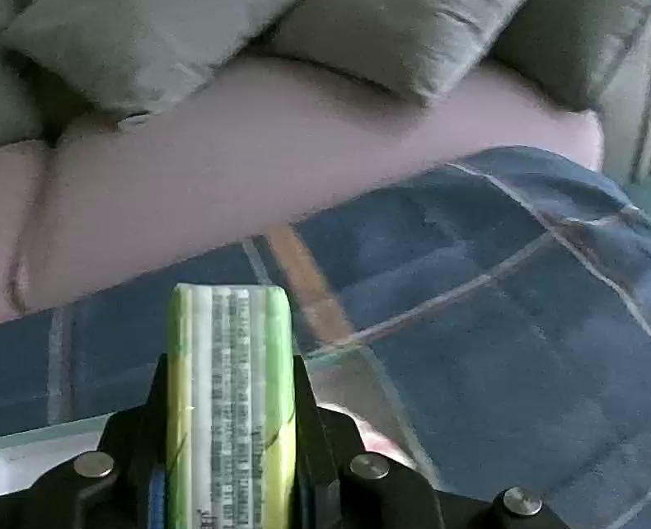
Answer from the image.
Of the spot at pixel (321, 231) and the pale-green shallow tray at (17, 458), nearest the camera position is the pale-green shallow tray at (17, 458).
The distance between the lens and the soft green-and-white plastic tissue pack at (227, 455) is 84 millimeters.
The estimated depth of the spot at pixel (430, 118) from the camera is 596 millimeters.
